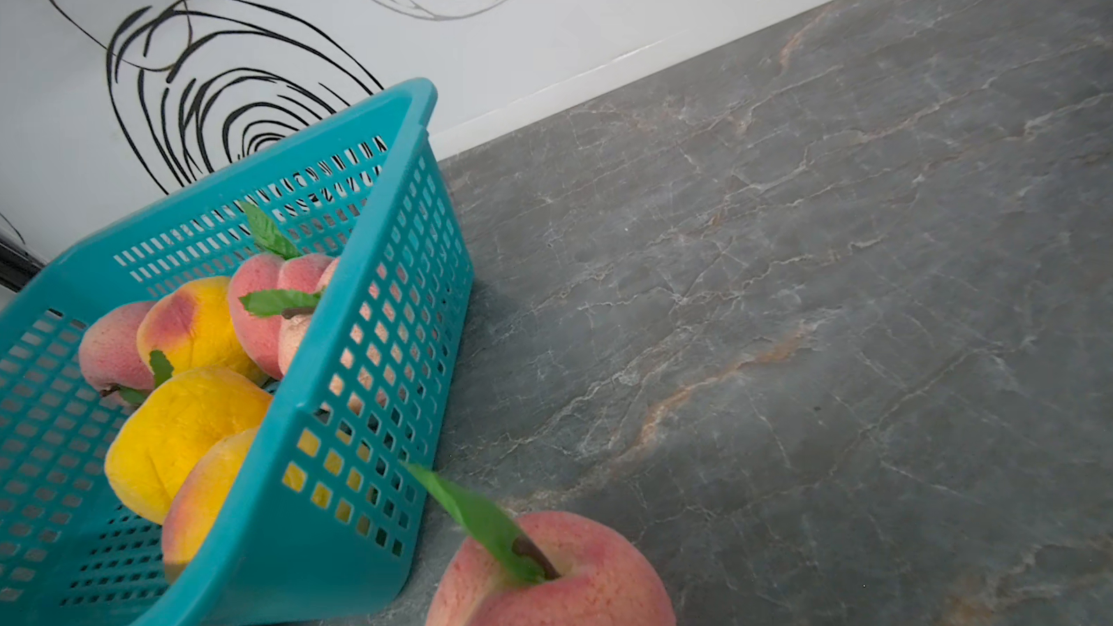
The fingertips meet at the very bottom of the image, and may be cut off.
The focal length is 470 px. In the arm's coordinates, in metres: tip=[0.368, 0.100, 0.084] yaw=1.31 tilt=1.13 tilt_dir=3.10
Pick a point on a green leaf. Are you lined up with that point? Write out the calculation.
Green leaf: at (271, 241)
Spot straight below the gripper: (637, 616)
Gap right in the picture ≈ -0.216 m
Gap up in the picture ≈ 0.191 m
Picture right, in the arm's axes = (cos(yaw), sin(yaw)) = (cos(1.31), sin(1.31)) = (0.258, 0.966)
Picture up, in the arm's axes = (-sin(yaw), cos(yaw)) = (-0.966, 0.258)
Move = gap right × picture right + gap up × picture up = -0.216 × (0.258, 0.966) + 0.191 × (-0.966, 0.258) = (-0.240, -0.159) m
Goal = tip + move = (0.368, 0.100) + (-0.240, -0.159) = (0.128, -0.059) m
Length of the move = √((-0.240)² + (-0.159)²) = 0.288 m
Lined up (within 0.02 m)? 0.288 ≥ 0.02, so no
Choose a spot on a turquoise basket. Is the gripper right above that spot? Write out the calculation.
Turquoise basket: at (58, 614)
Spot straight below the gripper: (637, 616)
Gap right in the picture ≈ -0.381 m
Gap up in the picture ≈ 0.016 m
Picture right, in the arm's axes = (cos(yaw), sin(yaw)) = (cos(1.31), sin(1.31)) = (0.258, 0.966)
Picture up, in the arm's axes = (-sin(yaw), cos(yaw)) = (-0.966, 0.258)
Move = gap right × picture right + gap up × picture up = -0.381 × (0.258, 0.966) + 0.016 × (-0.966, 0.258) = (-0.114, -0.364) m
Goal = tip + move = (0.368, 0.100) + (-0.114, -0.364) = (0.254, -0.264) m
Length of the move = √((-0.114)² + (-0.364)²) = 0.381 m
Lined up (within 0.02 m)? 0.381 ≥ 0.02, so no
